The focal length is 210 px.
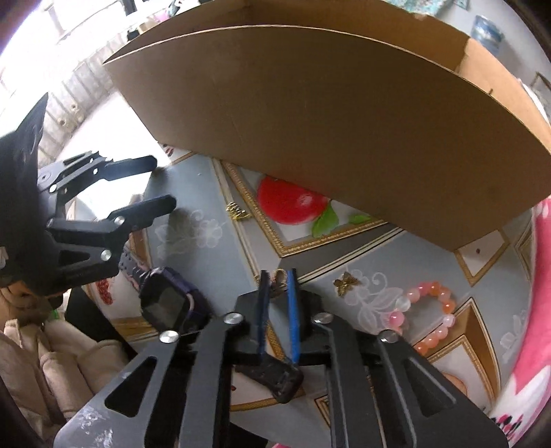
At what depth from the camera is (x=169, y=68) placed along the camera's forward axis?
77 mm

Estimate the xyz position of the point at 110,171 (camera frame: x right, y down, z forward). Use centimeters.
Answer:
(-15.0, -4.8, 13.7)

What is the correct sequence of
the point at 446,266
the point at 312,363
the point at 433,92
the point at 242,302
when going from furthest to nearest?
1. the point at 446,266
2. the point at 242,302
3. the point at 312,363
4. the point at 433,92

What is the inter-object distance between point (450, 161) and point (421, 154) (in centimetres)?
1.3

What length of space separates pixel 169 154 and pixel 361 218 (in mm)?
189

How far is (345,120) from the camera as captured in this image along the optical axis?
0.074 meters

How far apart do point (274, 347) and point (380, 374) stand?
7.6 centimetres

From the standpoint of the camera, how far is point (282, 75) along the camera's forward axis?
0.065 meters

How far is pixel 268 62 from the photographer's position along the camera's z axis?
0.061 metres

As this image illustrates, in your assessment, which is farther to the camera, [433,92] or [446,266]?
[446,266]

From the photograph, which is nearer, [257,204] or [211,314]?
[211,314]

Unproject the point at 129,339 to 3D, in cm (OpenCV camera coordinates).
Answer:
(-12.9, 9.6, 12.6)

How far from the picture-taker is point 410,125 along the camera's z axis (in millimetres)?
59

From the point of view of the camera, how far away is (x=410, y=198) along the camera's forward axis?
0.318 ft

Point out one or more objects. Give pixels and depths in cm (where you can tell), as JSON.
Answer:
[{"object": "small gold earring", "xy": [278, 276], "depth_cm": 13.2}, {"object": "watch", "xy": [169, 303], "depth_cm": 11.8}, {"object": "cardboard box", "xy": [344, 121], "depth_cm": 7.5}, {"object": "bead bracelet", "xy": [427, 317]}]

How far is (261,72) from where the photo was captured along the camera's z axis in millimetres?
67

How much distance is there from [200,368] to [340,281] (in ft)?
0.329

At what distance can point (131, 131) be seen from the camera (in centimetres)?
21.9
